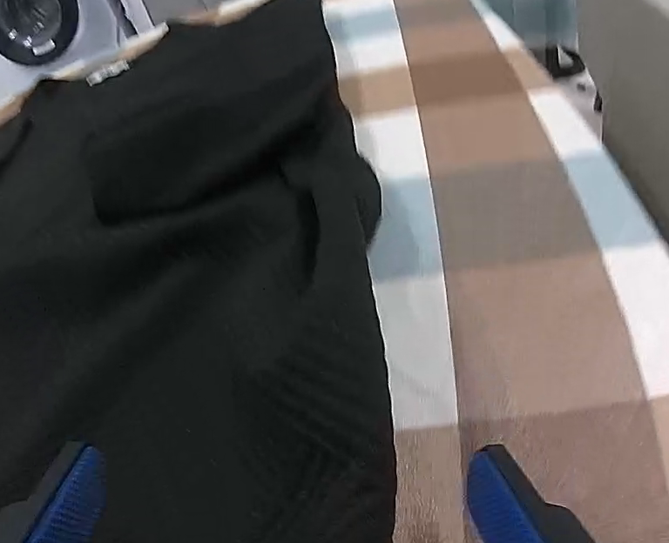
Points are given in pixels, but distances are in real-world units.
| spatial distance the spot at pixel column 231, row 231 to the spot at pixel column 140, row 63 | 36 cm |
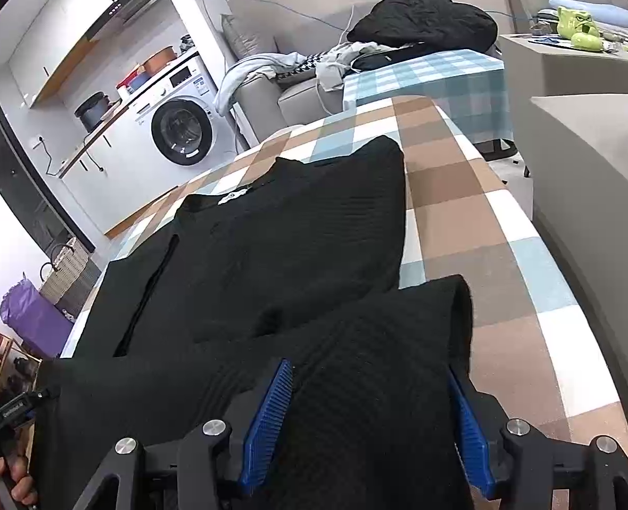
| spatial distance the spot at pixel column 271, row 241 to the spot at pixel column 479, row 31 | 182 cm |
